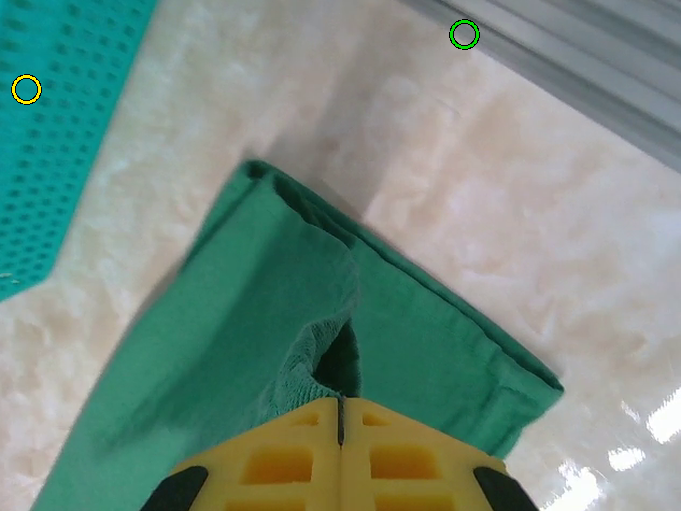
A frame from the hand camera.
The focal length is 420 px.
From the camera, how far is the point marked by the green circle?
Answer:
Approx. 20.7cm.
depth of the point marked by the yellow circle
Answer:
Approx. 22.4cm.
